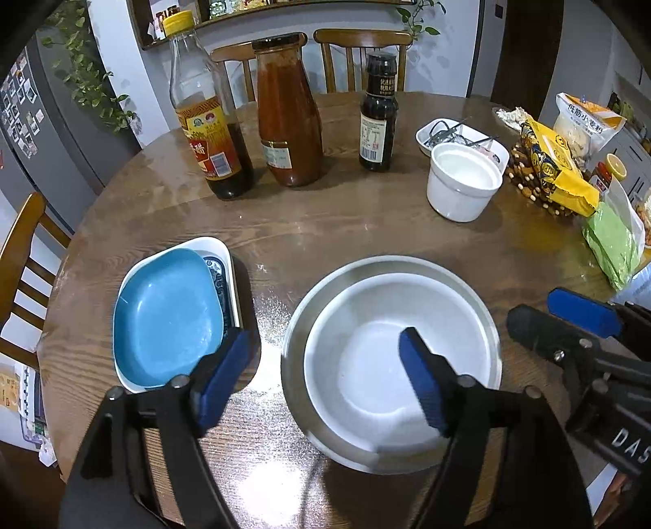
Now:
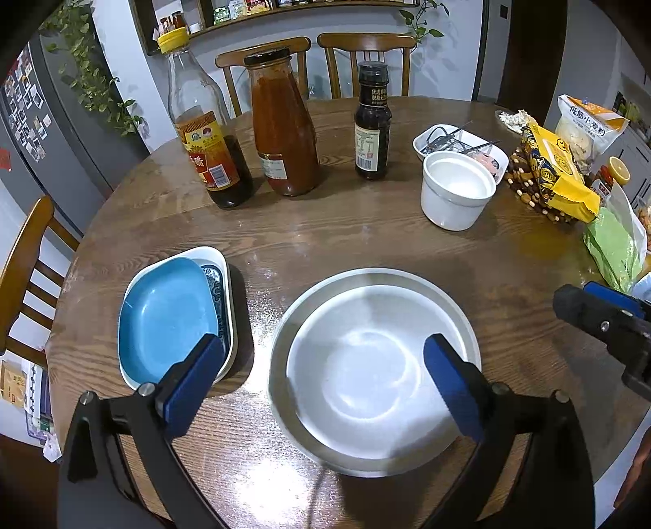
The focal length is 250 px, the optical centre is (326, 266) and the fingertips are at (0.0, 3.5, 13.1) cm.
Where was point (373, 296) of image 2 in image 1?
[391, 284]
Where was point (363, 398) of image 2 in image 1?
[381, 391]
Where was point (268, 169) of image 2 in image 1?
[272, 158]
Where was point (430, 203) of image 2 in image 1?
[437, 194]
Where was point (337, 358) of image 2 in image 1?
[353, 351]
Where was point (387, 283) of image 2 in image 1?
[405, 270]
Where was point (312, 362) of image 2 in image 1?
[329, 355]
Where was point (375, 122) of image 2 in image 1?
[382, 112]
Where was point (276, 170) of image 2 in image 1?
[280, 158]
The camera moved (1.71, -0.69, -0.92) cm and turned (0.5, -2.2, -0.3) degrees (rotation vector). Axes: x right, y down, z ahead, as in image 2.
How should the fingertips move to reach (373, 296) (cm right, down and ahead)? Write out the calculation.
Same point in image 1: (391, 284)
Lens distortion: small
Corrected for the turn = (391, 284) rotated by (-0.5, 2.2, 0.3) degrees = (401, 287)
Shift in x = 401 - 373 = 28 px
Pixels from centre = 401 - 326 = 75 px
Depth = (focal length * move right - pixels from centre * move ahead) / shift = (250 * 1.71 - 75 * (-0.92)) / 28 = (427.5 - (-69)) / 28 = 496.5 / 28 = 17.7 cm
Right of the camera = (x - centre x) * depth / focal length = (373 - 326) * 17.7 / 250 = 3.3 cm
Down from the camera = (y - centre y) * depth / focal length = (296 - 266) * 17.7 / 250 = 2.1 cm
Offset = (right, down, depth) - fingertips = (3.3, 2.1, 17.7) - (0.0, 3.5, 13.1) = (3.3, -1.4, 4.6) cm
Between the fingers? no
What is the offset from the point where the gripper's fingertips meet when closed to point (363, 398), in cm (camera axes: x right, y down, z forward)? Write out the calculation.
Same point in image 1: (381, 391)
Lens distortion: large, but it mostly cancels out here
Corrected for the turn = (381, 391) rotated by (-0.5, 2.2, 0.3) degrees = (391, 395)
Shift in x = 391 - 363 = 28 px
Pixels from centre = 391 - 326 = 65 px
Depth = (focal length * move right - pixels from centre * move ahead) / shift = (250 * 1.71 - 65 * (-0.92)) / 28 = (427.5 - (-59.8)) / 28 = 487.3 / 28 = 17.4 cm
Right of the camera ≈ 2.9 cm
Down from the camera ≈ 10.3 cm
Offset = (right, down, depth) - fingertips = (2.9, 10.3, 17.4) - (0.0, 3.5, 13.1) = (2.9, 6.8, 4.3) cm
Between the fingers? no
